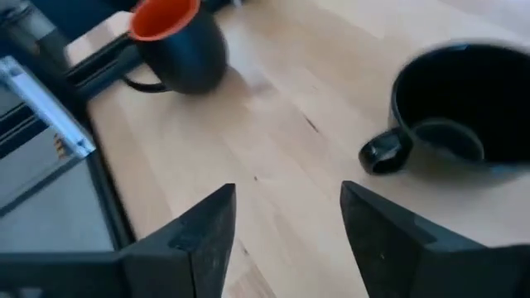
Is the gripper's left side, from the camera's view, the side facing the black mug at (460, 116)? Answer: No
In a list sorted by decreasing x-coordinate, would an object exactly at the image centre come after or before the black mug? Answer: After
